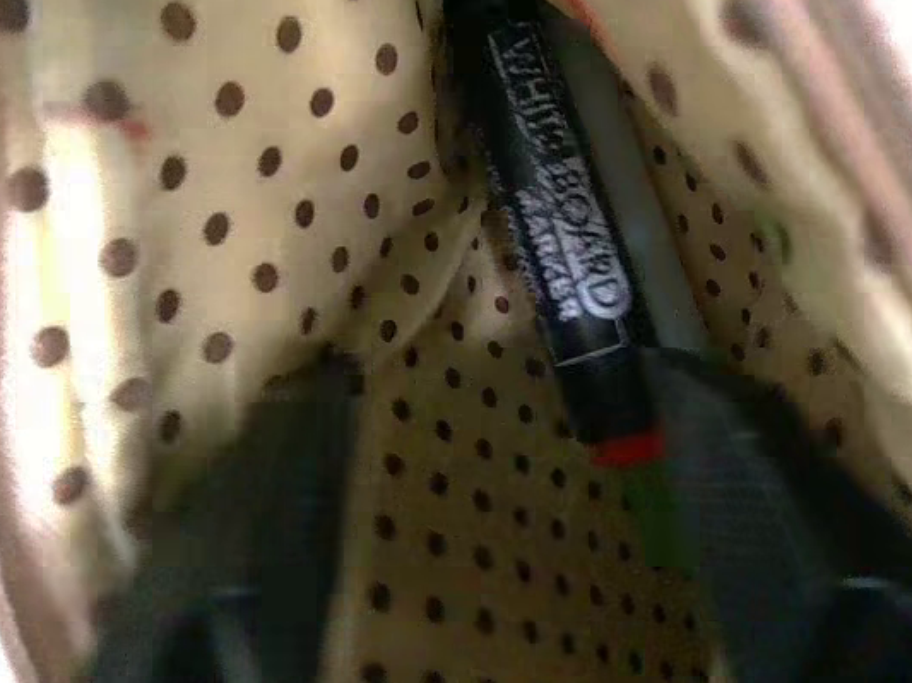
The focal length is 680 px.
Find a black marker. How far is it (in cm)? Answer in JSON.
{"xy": [574, 261], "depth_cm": 11.2}
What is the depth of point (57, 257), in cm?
6.4
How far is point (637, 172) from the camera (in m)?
0.118
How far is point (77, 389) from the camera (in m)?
0.067
